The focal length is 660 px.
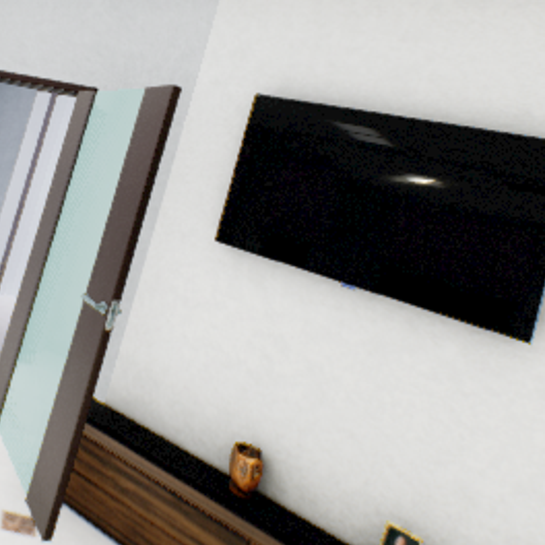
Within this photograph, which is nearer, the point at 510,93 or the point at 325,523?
the point at 510,93

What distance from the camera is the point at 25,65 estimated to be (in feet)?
14.0

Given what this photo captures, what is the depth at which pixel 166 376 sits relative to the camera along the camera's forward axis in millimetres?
3685

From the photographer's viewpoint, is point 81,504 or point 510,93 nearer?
point 510,93

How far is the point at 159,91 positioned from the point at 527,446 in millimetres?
2057

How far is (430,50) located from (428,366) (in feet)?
4.67

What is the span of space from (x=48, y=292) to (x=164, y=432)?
3.68 feet

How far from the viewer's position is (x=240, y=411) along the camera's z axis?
3.51 m

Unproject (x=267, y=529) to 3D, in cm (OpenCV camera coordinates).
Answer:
(-7, 104, 313)

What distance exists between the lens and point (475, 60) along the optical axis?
3139 millimetres

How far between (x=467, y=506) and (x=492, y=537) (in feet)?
0.40

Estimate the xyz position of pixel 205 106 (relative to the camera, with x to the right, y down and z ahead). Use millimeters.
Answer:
(-382, -949, 3673)

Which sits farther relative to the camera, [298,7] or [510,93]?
[298,7]

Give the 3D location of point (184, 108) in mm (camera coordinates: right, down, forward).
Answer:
(-507, -954, 3726)

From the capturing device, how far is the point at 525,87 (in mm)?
3063

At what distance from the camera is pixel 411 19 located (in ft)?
10.7

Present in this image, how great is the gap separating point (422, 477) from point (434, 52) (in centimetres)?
186

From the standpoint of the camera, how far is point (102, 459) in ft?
10.8

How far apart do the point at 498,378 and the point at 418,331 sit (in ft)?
1.11

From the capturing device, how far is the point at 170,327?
12.1ft

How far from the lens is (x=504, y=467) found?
3.07 m
